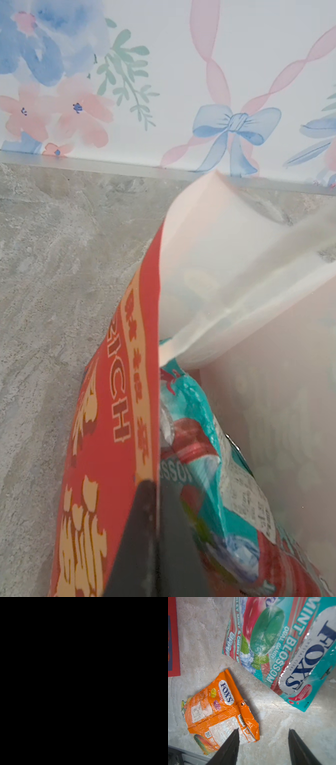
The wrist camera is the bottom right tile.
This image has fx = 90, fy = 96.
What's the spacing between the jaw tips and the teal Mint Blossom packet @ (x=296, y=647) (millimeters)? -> 92 millimeters
